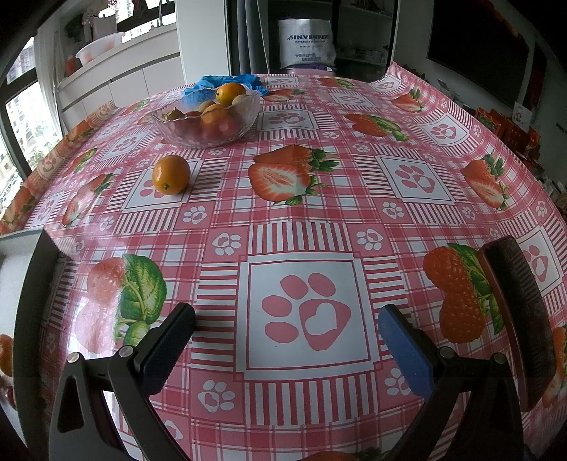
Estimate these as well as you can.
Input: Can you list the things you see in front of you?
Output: I see a patterned tablecloth, a clear bowl with fruit in it, a small orange fruit, a dark flat object on the right and part of a tray on the left.
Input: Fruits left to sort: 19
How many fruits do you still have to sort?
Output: I still have 19 fruits left to sort.
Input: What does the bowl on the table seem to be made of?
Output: It seems to be made of clear glass or plastic.
Input: How far does the orange at pixel 171,174 lie from the point of view of this shot, in inches?
Output: Roughly 5 inches.
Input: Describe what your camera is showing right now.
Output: My camera shows my two black gripper fingers over a table with a pink and white checked cloth, with a bowl of fruit and a single orange fruit towards the far end.
Input: For this image, determine the depth of the pink strawberry-print tablecloth at pixel 300,198. Use inches.
Output: Roughly 6 inches.
